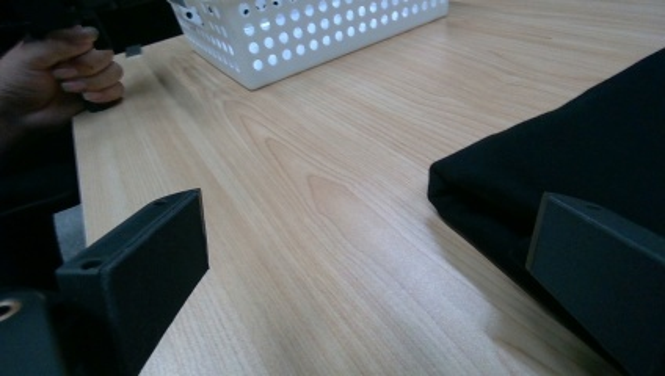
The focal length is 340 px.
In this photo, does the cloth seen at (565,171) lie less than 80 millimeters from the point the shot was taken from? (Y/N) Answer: N
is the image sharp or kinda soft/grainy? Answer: It's a bit soft and grainy, though the main objects are still easy to make out.
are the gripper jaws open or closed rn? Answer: open
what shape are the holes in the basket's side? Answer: round
